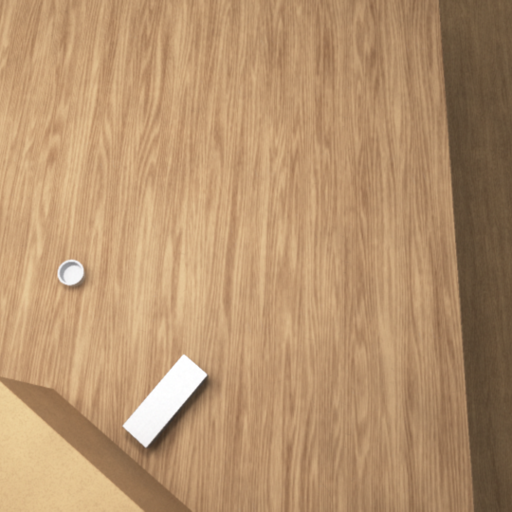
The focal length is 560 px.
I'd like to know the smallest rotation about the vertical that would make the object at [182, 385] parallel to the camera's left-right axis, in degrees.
51 degrees
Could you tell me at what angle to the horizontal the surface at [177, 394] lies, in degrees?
0 degrees
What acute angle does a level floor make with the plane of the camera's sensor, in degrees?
18 degrees
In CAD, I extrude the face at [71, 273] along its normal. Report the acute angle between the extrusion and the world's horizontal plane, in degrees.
89 degrees
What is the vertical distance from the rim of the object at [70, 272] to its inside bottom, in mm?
13 mm
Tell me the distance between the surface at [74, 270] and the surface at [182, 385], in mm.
202 mm
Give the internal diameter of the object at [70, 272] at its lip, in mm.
28 mm
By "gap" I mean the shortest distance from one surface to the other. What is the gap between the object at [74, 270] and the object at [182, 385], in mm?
158 mm
